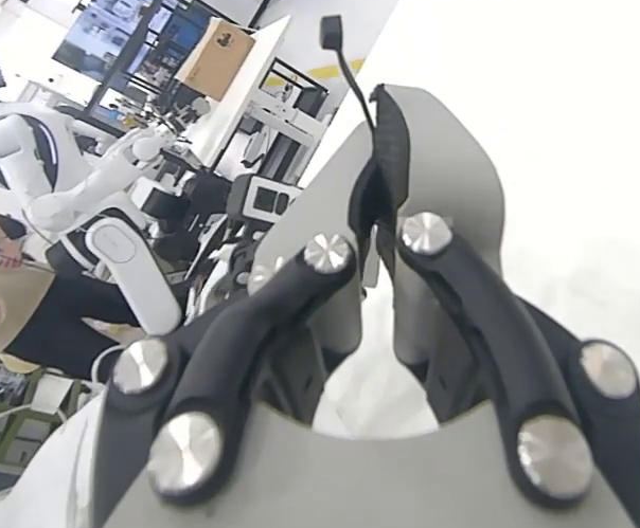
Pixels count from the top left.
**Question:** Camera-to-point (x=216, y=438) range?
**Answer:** 0.070 m

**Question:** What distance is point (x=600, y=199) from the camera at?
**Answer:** 0.276 m

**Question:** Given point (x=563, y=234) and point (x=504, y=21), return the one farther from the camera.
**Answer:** point (x=504, y=21)

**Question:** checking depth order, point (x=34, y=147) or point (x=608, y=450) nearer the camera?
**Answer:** point (x=608, y=450)

